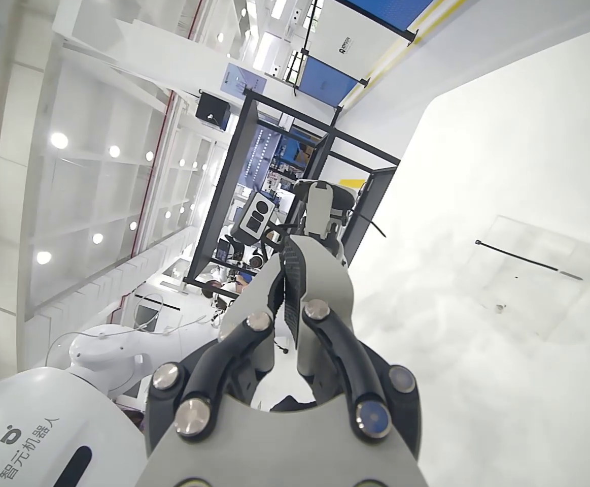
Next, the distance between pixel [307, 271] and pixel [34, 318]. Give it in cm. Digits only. 425.2
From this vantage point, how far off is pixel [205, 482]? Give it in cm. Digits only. 5.0
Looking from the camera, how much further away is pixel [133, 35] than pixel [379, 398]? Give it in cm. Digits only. 251.7
